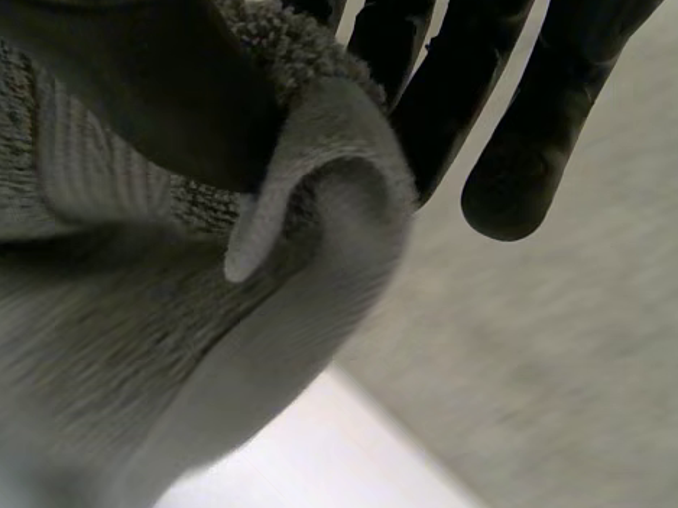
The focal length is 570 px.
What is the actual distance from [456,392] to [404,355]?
0.247 ft

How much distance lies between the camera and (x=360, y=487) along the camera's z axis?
0.530 m

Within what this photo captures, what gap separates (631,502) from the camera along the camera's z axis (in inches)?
24.86

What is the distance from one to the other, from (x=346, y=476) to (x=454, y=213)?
32.7 centimetres

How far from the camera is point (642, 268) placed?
0.625m

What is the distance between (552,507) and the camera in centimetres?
65.6

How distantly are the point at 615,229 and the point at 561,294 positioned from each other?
92 mm

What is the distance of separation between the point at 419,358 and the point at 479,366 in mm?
71

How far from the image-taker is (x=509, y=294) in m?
0.668

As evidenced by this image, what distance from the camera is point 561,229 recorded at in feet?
2.134

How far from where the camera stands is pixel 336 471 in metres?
0.526

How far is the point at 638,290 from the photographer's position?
2.058 feet

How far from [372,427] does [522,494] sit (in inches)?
7.47

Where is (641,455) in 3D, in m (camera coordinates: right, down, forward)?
(0.329, 0.219, 0.628)

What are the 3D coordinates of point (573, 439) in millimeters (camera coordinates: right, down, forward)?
(263, 208, 649)

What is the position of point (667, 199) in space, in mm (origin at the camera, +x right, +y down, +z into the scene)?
(355, -60, 618)

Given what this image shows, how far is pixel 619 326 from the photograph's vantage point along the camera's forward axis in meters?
0.633

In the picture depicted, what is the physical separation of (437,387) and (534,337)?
0.128 metres
